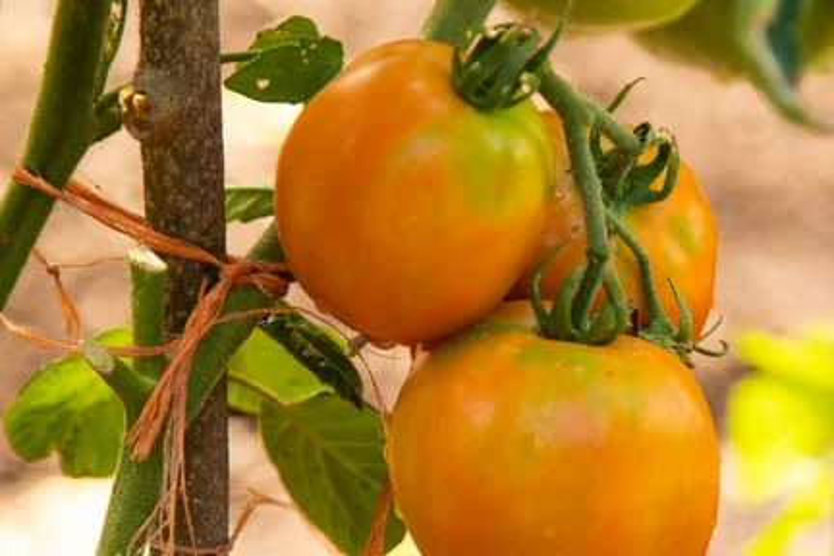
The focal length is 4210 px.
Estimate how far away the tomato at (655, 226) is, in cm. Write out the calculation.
Endpoints: (544, 111), (697, 338)
Physical size ≈ 5.8 cm
Apparent size = √((697 − 544)² + (338 − 111)²) = 274 px
Depth = focal length × physical size ÷ apparent size = 4210 × 5.8 ÷ 274 = 89.1 cm
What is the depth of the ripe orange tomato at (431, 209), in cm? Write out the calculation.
Endpoints: (414, 38), (414, 345)
Physical size ≈ 6.3 cm
Apparent size = 345 − 38 = 307 px
Depth = focal length × physical size ÷ apparent size = 4210 × 6.3 ÷ 307 = 86.4 cm
